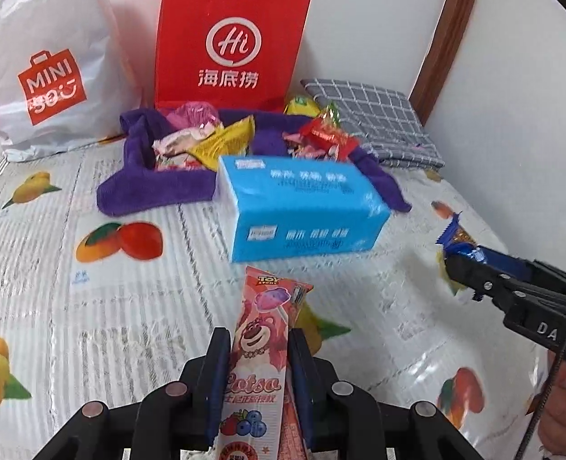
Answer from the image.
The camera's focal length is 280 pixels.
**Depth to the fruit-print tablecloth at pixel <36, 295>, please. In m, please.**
I'd estimate 0.154 metres.

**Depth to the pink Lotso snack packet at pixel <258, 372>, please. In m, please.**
I'd estimate 0.092 metres.

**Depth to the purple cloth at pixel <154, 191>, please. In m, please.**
I'd estimate 0.252 metres.

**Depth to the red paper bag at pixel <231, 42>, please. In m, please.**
I'd estimate 0.351 metres.

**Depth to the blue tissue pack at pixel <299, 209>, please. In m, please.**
I'd estimate 0.222 metres.

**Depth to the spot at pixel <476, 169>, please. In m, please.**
I'd estimate 0.614 metres.

